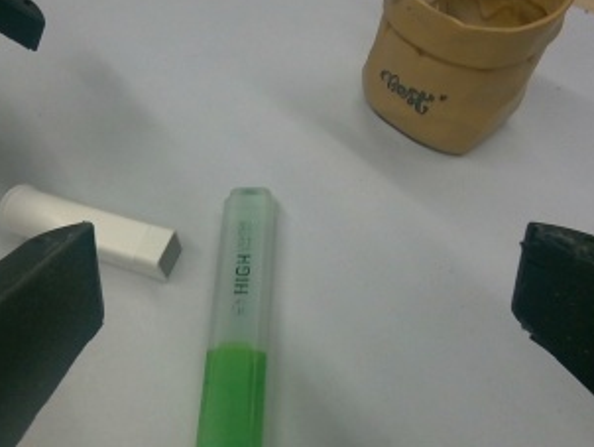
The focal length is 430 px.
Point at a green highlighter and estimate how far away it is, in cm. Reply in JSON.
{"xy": [231, 428], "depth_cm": 15.3}
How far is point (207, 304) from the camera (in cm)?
19.5
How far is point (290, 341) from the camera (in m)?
0.182
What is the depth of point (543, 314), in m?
0.082
